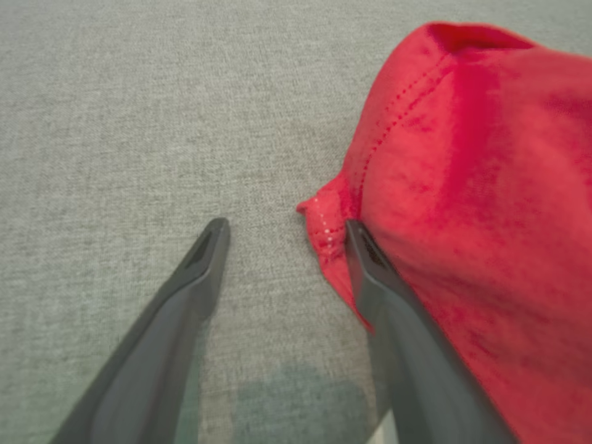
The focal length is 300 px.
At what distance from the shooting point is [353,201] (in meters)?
0.10

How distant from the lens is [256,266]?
9.2 cm

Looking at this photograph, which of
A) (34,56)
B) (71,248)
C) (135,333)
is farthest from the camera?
(34,56)

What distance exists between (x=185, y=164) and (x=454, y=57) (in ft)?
0.31

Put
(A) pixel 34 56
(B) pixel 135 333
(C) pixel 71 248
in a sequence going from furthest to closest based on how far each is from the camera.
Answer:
(A) pixel 34 56
(C) pixel 71 248
(B) pixel 135 333

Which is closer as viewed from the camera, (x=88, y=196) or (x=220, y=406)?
(x=220, y=406)

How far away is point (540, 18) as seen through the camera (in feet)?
0.64

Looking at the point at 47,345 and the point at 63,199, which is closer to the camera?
the point at 47,345

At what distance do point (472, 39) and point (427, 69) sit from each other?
0.62 inches

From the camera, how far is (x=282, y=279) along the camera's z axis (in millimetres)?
91

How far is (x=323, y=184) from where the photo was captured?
0.356ft

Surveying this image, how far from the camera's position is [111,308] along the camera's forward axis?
0.08 m

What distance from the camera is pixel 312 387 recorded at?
79mm

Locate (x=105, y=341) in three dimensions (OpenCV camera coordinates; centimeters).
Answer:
(-5.2, 3.2, 7.8)

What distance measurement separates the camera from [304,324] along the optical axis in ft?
0.28

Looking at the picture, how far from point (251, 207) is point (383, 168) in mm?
44

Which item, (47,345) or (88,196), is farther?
(88,196)

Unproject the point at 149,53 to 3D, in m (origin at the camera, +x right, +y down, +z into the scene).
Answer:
(-0.071, -0.082, 0.138)

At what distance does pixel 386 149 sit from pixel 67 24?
0.613 feet

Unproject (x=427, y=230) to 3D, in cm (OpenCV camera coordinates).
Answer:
(3.7, 0.2, 8.7)

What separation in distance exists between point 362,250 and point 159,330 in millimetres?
56

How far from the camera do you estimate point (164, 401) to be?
0.06m

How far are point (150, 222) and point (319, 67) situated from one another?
0.342 ft
